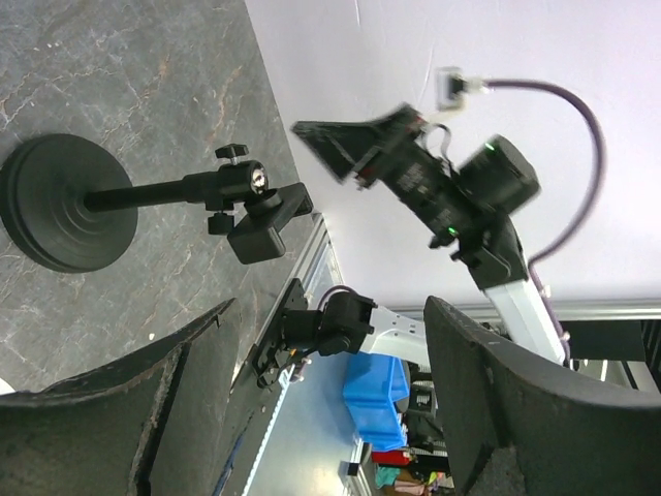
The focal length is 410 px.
Estimate how far pixel <539, 378> lies from pixel <130, 462> in the physical scene. A rough figure will do. Say it as you would aloud.
Answer:
Three inches.
Depth of pixel <530, 308> from the viewer? A rough figure will do. Say it as you would aloud.
Answer:
Nineteen inches.
Would you say pixel <130, 462> or pixel <526, 122> is farther from the camera?
Answer:
Pixel <526, 122>.
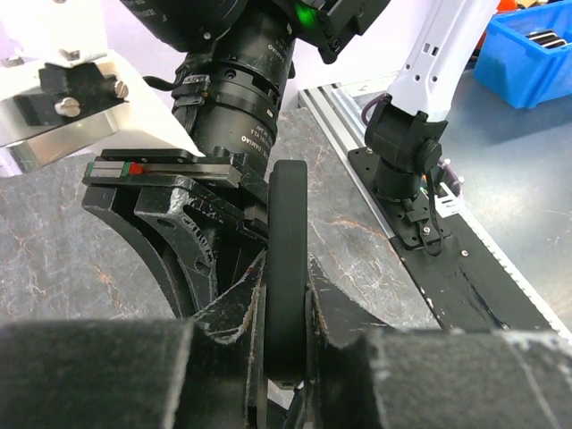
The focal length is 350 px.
Estimate how far pixel <283, 314> lies from pixel <261, 20> in the physical scene. A rough figure will do. Say it as you would aloud.
Answer:
Six inches.
Depth of pixel <283, 314> from the viewer? A rough figure will do. Say it as you would aloud.
Answer:
Four inches.
Would you say pixel <200, 231> or pixel <416, 307> is farther from the camera?
Answer:
Pixel <416, 307>.
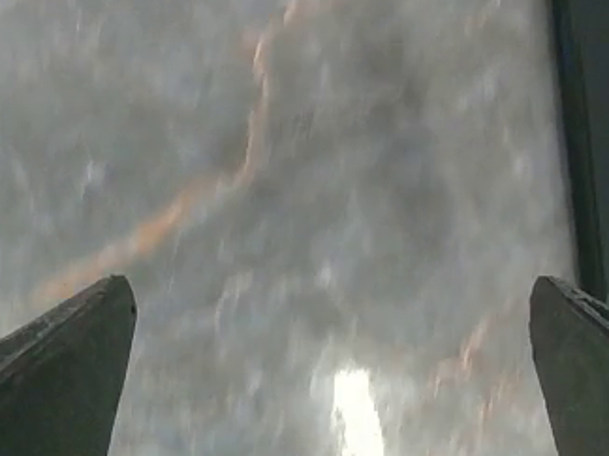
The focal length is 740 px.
Estimate how far pixel <188, 145> lies from pixel <318, 404> in the physical scene. A rough figure will do. Say it as you would aloud.
Answer:
Four inches.
Depth of pixel <188, 145> from the viewer? A rough figure will do. Say it as you would aloud.
Answer:
Nine inches.
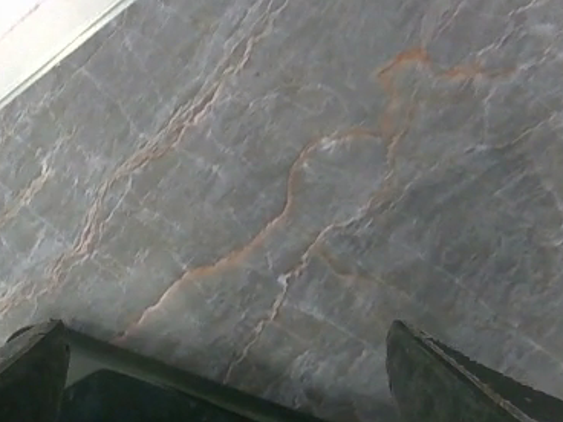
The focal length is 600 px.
Estimate how far pixel <540, 234> lies from pixel <228, 234> in the physical scene. A rough figure will do. Say it as you would aloud.
Answer:
Three inches.
Depth of pixel <100, 9> from the viewer? A rough figure will do. Say it as you would aloud.
Answer:
Eight inches.
